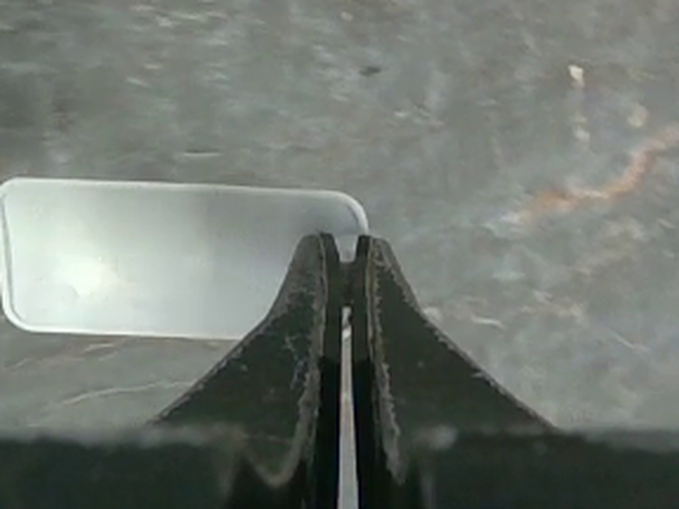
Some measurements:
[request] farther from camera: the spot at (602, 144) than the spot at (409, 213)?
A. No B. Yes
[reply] B.
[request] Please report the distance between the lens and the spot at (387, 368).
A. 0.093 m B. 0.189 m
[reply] A.
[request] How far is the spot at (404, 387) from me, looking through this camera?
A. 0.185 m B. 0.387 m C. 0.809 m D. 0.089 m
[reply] D.
